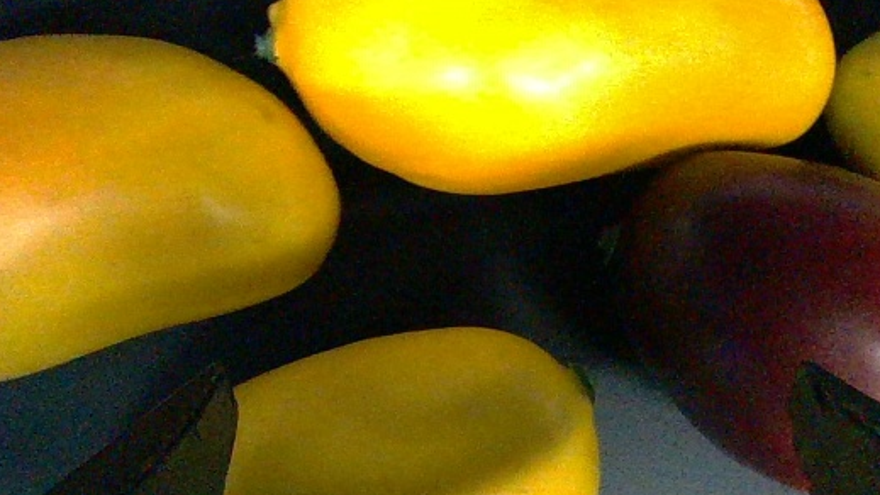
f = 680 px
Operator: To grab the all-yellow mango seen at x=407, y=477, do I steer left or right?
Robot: Left, that's it.
